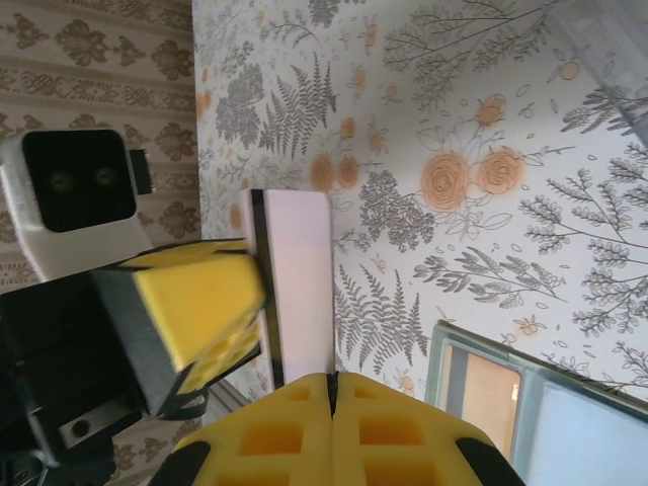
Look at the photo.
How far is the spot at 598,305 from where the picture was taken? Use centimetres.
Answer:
20.9 centimetres.
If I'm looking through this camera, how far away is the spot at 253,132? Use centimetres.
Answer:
50.7 centimetres.
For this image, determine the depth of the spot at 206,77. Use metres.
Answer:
0.623 metres.
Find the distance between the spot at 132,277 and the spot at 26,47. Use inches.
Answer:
26.1 inches.
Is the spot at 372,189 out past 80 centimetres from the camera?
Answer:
No.
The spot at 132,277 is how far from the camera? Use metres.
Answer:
0.123 metres.
